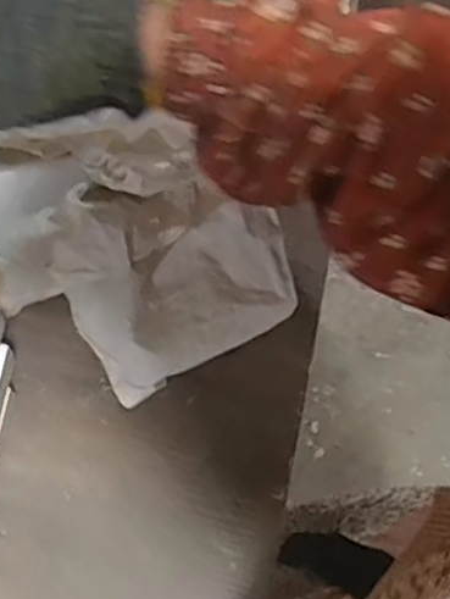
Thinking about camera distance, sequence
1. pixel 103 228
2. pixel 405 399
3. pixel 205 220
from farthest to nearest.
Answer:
1. pixel 405 399
2. pixel 205 220
3. pixel 103 228

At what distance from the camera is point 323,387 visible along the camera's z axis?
1.263 metres

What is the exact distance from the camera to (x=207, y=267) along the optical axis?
0.387 meters

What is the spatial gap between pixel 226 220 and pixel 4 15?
16.2 cm

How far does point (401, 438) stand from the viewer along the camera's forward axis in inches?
50.92

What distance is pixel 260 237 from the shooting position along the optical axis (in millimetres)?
388

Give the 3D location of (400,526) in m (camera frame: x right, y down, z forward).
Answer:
(0.109, 0.143, 0.477)

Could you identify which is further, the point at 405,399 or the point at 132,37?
the point at 405,399

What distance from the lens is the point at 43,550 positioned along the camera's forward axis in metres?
0.351

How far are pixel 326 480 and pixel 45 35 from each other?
111.3 centimetres

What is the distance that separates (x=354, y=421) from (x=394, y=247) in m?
0.988

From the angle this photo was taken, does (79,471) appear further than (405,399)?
No

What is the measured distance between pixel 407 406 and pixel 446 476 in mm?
135

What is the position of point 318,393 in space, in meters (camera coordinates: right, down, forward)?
(0.156, 0.159, 1.263)

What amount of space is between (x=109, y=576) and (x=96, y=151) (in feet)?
0.710

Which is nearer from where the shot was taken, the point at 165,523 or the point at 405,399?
the point at 165,523

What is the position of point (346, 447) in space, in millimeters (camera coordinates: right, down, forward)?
(206, 253, 1286)

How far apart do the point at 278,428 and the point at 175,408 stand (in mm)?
55

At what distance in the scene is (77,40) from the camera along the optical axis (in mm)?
273

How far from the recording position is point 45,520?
0.358 m

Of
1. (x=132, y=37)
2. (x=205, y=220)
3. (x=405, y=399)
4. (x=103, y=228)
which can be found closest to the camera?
(x=132, y=37)

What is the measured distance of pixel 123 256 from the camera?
0.355 metres

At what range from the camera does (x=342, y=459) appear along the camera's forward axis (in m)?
1.289
